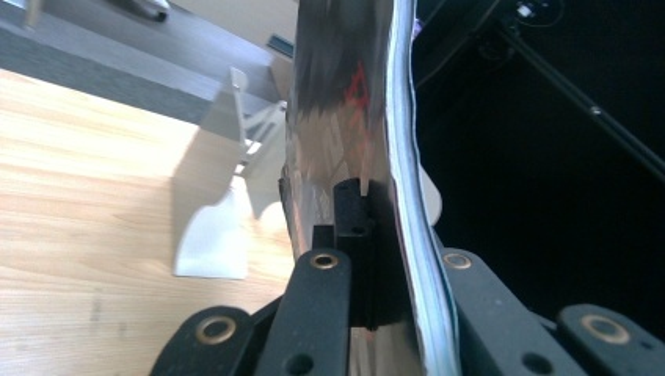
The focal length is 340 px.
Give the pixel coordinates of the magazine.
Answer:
(345,133)

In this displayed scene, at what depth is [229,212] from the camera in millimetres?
447

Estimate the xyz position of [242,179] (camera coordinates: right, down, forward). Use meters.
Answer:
(-0.133, -0.012, 0.507)

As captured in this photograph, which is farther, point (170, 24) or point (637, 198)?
point (170, 24)

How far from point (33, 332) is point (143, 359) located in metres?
0.080

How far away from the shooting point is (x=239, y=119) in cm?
30.5

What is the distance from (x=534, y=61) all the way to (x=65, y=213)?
1691 millimetres

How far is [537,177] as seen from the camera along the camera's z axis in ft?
4.369

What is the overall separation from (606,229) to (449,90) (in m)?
0.895

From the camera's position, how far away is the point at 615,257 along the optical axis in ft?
3.602

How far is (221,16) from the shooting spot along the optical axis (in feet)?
4.794

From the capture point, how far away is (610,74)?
1255 mm

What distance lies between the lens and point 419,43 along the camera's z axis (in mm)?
1565

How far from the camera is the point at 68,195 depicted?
1.084 ft

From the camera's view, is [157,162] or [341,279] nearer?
[341,279]

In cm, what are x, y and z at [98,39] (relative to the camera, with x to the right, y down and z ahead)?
(-100.3, -63.3, 144.3)

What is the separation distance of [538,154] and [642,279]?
53.7 centimetres

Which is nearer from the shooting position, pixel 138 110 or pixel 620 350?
pixel 620 350
